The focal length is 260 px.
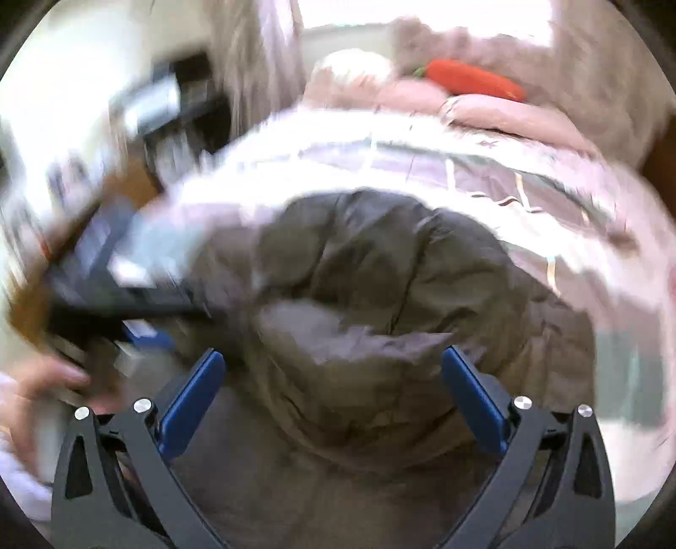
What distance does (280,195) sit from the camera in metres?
0.55

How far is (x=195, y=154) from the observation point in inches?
48.99

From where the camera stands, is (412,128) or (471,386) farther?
(412,128)

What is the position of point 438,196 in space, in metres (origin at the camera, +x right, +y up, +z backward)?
(0.207, 0.156, -0.475)

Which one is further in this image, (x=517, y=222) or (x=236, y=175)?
(x=236, y=175)

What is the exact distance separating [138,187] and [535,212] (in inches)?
57.95

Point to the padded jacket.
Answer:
(380, 304)

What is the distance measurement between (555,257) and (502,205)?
155 millimetres

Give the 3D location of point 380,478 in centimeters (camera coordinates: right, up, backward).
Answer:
(4.5, -19.9, -19.3)

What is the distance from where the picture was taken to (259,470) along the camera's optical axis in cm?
20.3

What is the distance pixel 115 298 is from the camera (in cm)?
12.1

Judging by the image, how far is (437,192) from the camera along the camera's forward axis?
0.48m

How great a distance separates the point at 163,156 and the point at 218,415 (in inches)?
53.04

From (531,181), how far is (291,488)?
2.437 feet

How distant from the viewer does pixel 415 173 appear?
0.54 m

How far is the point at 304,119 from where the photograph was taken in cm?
92.5

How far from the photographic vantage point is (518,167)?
0.52m

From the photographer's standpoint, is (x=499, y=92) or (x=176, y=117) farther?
(x=176, y=117)
